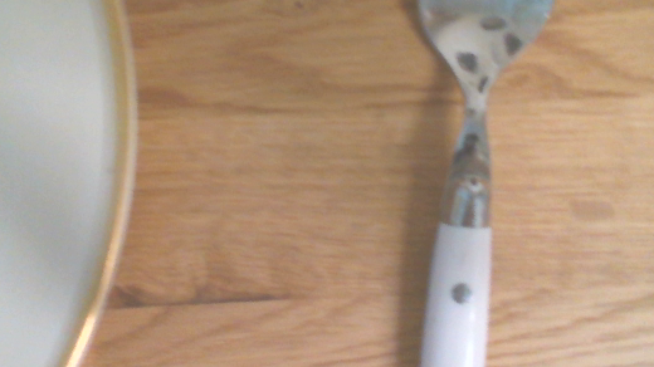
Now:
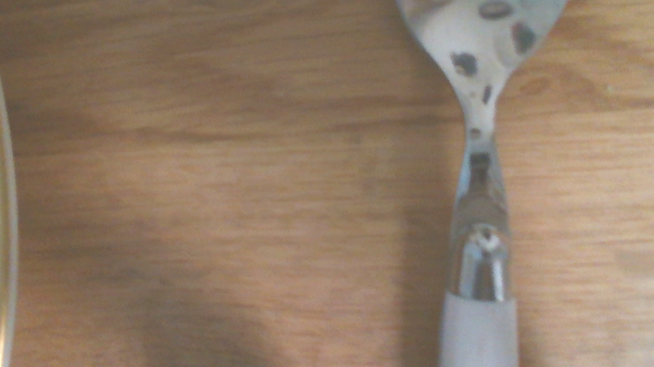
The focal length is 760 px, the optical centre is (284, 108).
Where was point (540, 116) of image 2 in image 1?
[520, 101]
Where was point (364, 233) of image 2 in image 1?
[385, 186]
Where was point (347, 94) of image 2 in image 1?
[375, 81]
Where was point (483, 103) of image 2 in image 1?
[479, 90]
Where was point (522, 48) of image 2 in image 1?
[511, 51]
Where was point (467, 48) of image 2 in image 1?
[470, 50]
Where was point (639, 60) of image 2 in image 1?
[596, 61]
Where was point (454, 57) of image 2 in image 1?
[460, 56]
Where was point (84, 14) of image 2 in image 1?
[178, 15]
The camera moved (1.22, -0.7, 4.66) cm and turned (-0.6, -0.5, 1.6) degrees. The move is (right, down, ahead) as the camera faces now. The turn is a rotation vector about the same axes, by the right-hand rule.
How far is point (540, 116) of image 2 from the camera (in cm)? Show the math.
Match in image 1: (520, 101)
Lens distortion: small
Without the rotation = (520, 101) rotated by (0.6, 0.5, -1.6) degrees = (527, 86)
Disparity in y = 86 - 116 = -30 px
Pixels from centre = 86 - 108 = -22 px
Depth = (focal length * move down - pixels from centre * move ahead) / disparity = (760 * (-0.7) - (-22) * 4.66) / (-30) = (-532 - (-102.52)) / (-30) = -429.48 / (-30) = 14.3 cm
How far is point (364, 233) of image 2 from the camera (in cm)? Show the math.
Match in image 1: (385, 186)
Lens distortion: small
Without the rotation = (385, 186) rotated by (0.6, 0.5, -1.6) degrees = (394, 175)
Disparity in y = 175 - 233 = -58 px
Pixels from centre = 175 - 108 = 67 px
Depth = (focal length * move down - pixels from centre * move ahead) / disparity = (760 * (-0.7) - 67 * 4.66) / (-58) = (-532 - 312.22) / (-58) = -844.22 / (-58) = 14.6 cm
